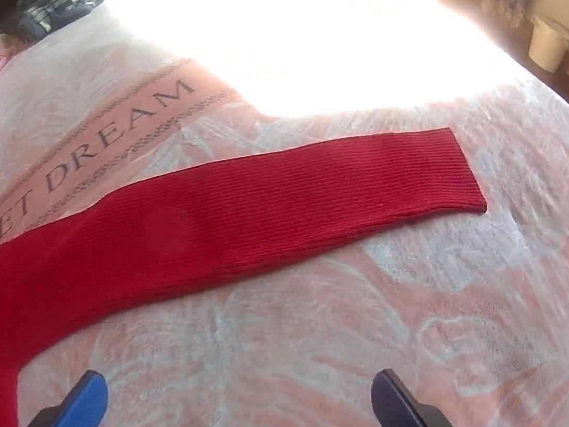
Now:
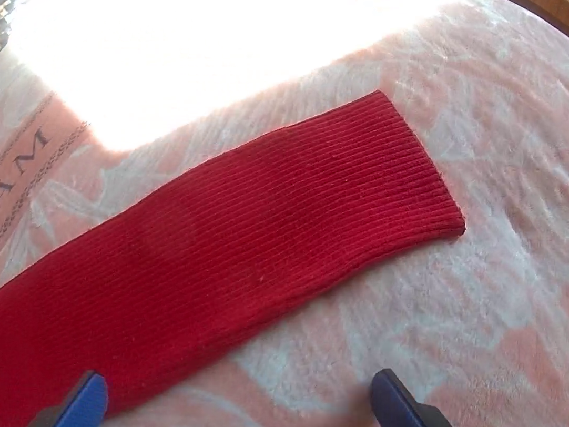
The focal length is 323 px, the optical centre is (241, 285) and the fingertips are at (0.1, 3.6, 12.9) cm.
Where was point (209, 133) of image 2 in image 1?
[343, 122]
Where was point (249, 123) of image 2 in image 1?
[369, 124]
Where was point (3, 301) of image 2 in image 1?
[152, 187]
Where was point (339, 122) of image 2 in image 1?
[425, 138]
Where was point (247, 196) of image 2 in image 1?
[370, 162]
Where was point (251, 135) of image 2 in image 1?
[372, 131]
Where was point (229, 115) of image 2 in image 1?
[356, 116]
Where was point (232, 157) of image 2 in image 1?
[361, 139]
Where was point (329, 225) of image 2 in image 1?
[417, 188]
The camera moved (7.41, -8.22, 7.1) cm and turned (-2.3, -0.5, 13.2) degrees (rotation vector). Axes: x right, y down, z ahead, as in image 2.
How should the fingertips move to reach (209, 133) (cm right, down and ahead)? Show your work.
In image 1: (343, 122)
Lens distortion: too large to triangulate
Estimated depth ≈ 16.6 cm
Right of the camera ≈ -1.8 cm
Down from the camera ≈ -8.5 cm
Offset = (right, down, depth) - fingertips = (-1.8, -8.5, 16.6) - (0.1, 3.6, 12.9) = (-1.9, -12.1, 3.7) cm
If I closed now, would that point be between the fingertips? no
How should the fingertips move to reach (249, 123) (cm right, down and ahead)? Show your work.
In image 1: (369, 124)
Lens distortion: too large to triangulate
Estimated depth ≈ 16.0 cm
Right of the camera ≈ 0.5 cm
Down from the camera ≈ -8.8 cm
Offset = (right, down, depth) - fingertips = (0.5, -8.8, 16.0) - (0.1, 3.6, 12.9) = (0.4, -12.4, 3.1) cm
If I closed now, would that point be between the fingertips? no
